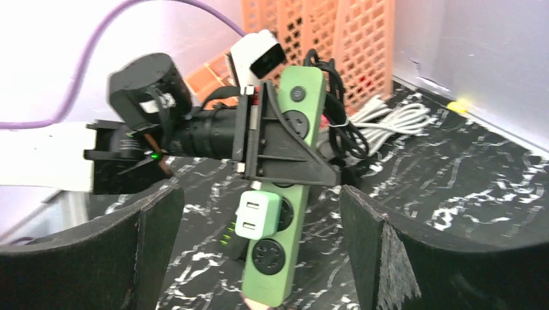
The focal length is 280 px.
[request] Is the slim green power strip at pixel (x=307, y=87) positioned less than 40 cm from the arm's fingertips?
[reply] yes
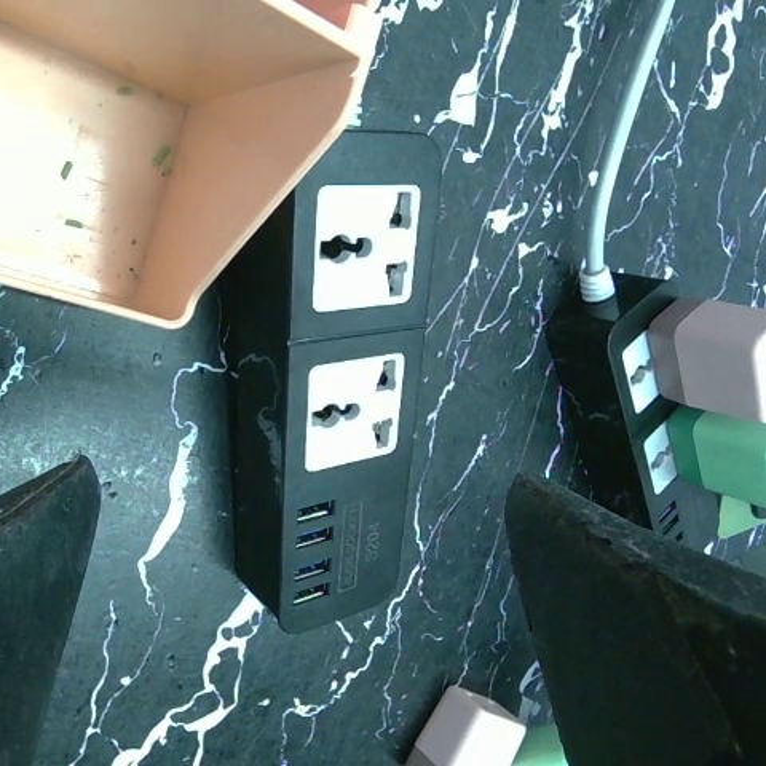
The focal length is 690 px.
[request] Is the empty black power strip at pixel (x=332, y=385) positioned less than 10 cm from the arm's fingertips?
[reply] yes
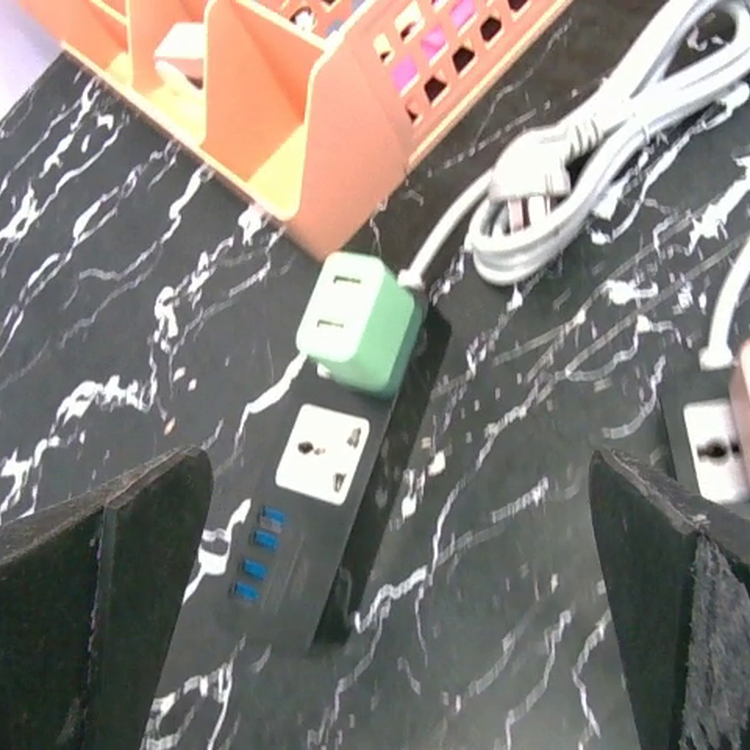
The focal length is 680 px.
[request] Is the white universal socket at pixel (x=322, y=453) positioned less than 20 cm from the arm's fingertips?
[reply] yes
